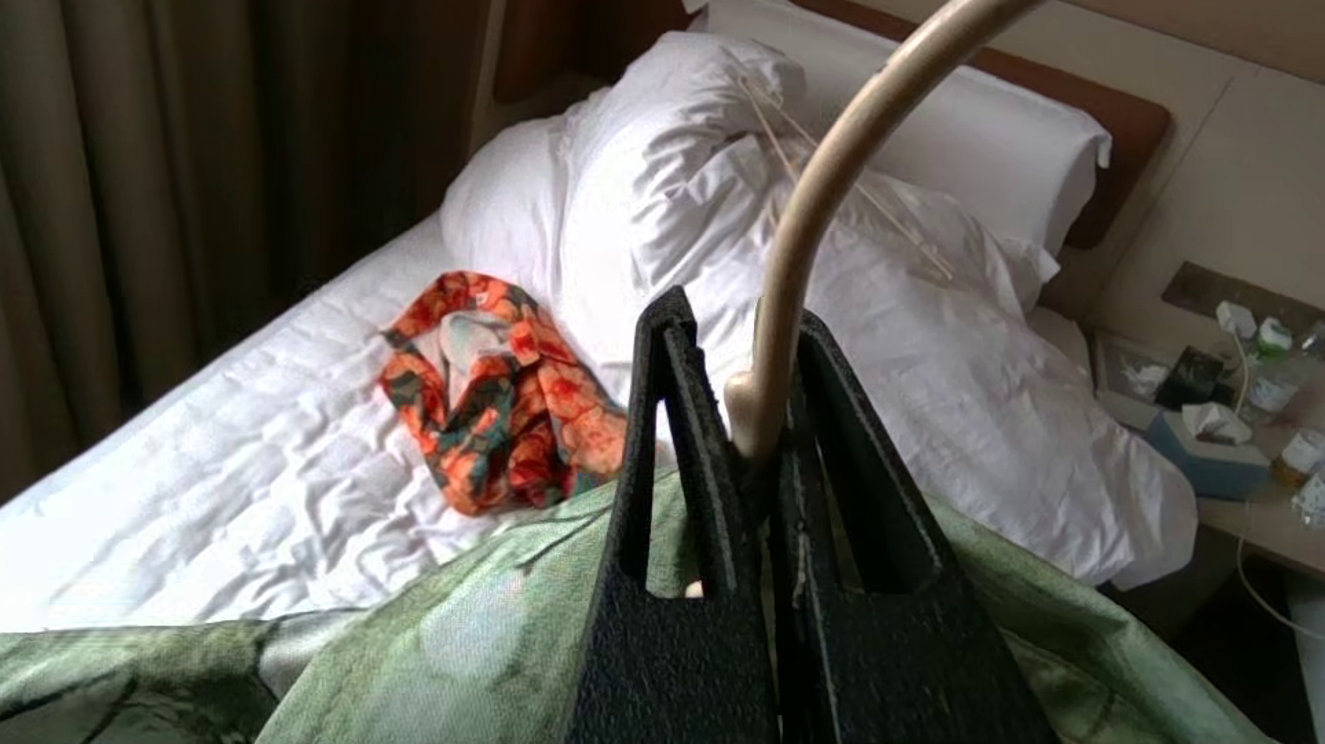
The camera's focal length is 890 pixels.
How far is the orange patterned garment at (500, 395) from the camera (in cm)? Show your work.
Physical size ~ 22.6 cm
Endpoints: (422, 453), (567, 346)
Size in pixels = sqrt((567 - 422)**2 + (453 - 346)**2) = 180 px
Distance from the camera = focal length * physical size / size in pixels = 890 * 22.6 / 180 = 111.7 cm
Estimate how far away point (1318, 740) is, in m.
1.37
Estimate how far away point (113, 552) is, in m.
0.91
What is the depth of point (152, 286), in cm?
171.9
